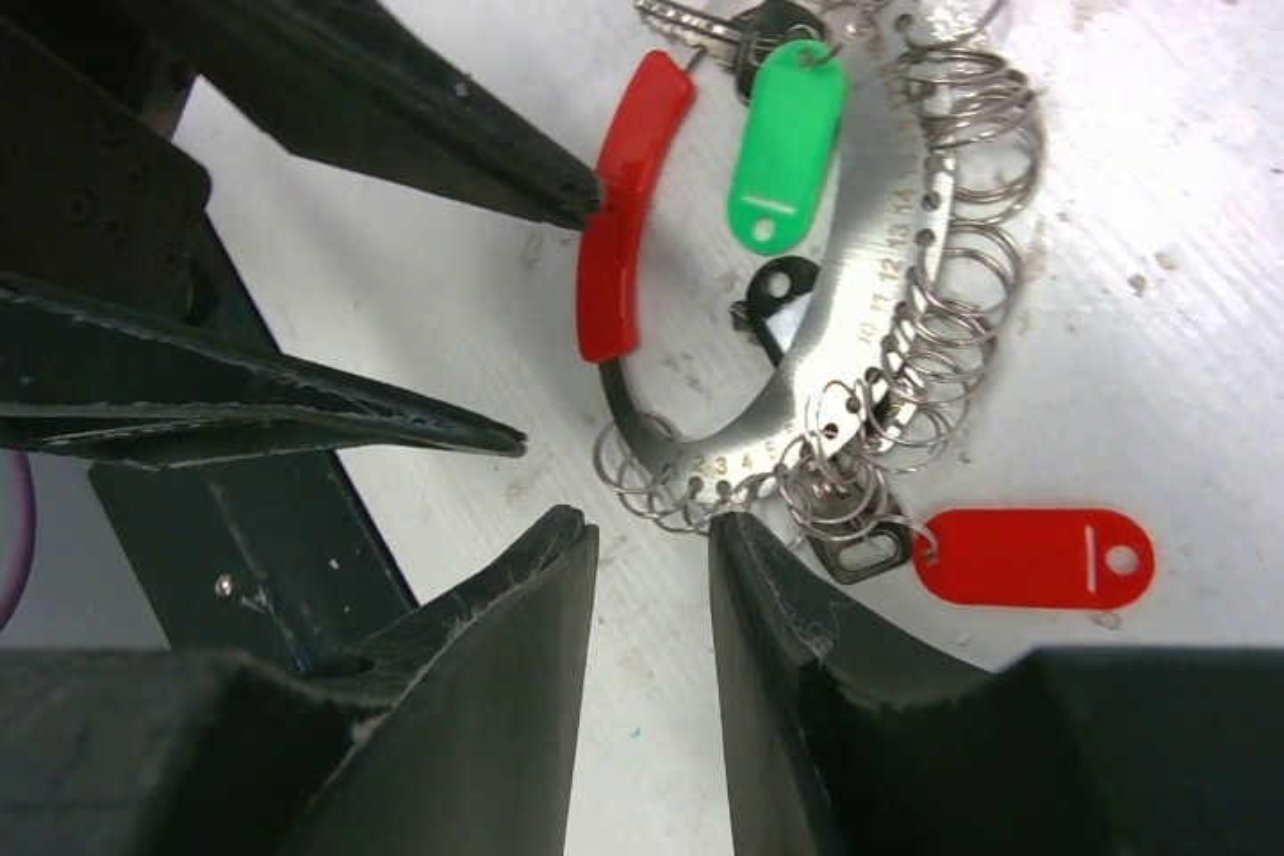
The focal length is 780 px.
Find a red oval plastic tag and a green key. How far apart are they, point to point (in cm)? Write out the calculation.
Red oval plastic tag: at (1024, 557), depth ~ 17.1 cm
Green key: at (799, 93), depth ~ 18.1 cm
Offset in the image plane ~ 11.7 cm
Depth offset = 18.1 - 17.1 = 1.0 cm
Distance = sqrt(offset in the image plane**2 + depth offset**2) = sqrt(11.7**2 + 1.0**2) = 11.7 cm
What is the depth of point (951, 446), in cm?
17.8
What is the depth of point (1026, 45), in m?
0.163
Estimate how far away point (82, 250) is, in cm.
13.2
